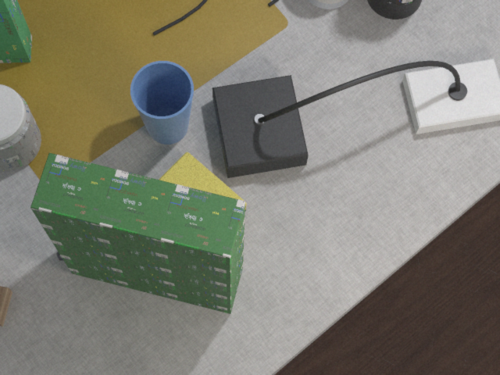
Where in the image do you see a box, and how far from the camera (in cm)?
(143,232), 97.8 cm

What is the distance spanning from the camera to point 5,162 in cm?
124.6

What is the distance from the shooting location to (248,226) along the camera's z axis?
4.141ft

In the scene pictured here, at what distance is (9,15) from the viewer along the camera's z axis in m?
1.205

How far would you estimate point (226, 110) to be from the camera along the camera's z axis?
1.268 m

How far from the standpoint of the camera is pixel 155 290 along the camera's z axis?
1206 millimetres

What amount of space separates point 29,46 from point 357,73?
0.429 metres

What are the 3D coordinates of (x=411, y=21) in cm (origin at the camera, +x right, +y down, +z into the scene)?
(21.5, -22.2, 135.7)

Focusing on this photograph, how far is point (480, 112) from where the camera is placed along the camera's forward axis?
4.224 feet

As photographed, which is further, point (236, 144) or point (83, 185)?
point (236, 144)

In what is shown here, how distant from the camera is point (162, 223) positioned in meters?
0.981

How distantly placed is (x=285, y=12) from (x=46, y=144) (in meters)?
0.361

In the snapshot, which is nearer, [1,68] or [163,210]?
[163,210]

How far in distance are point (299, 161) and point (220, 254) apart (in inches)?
12.77

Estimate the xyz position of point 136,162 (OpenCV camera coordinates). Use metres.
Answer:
(-0.144, -0.031, 1.287)

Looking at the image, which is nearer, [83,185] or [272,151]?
[83,185]

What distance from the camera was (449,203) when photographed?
1276mm

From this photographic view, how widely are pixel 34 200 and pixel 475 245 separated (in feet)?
4.323
